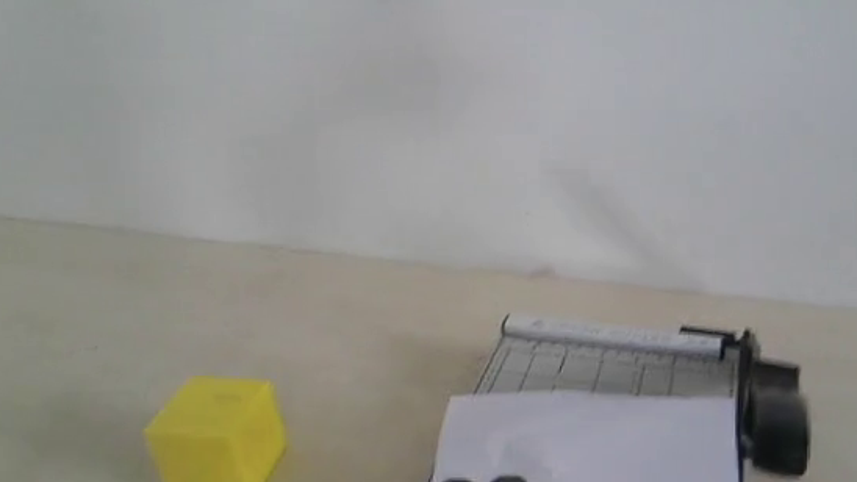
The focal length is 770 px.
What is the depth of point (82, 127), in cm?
85.5
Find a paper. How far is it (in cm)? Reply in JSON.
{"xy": [585, 449], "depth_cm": 48.1}
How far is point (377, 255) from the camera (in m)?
0.815
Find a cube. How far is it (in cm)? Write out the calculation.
Position in the image: (216, 442)
Edges: (145, 436), (284, 443)
Span in the image = √((284 − 145)² + (443 − 436)²) = 139 px
True span ≈ 9.2 cm
Depth = focal length × true span ÷ span in the image = 770 × 9.2 ÷ 139 = 51.0 cm
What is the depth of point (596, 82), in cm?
63.2
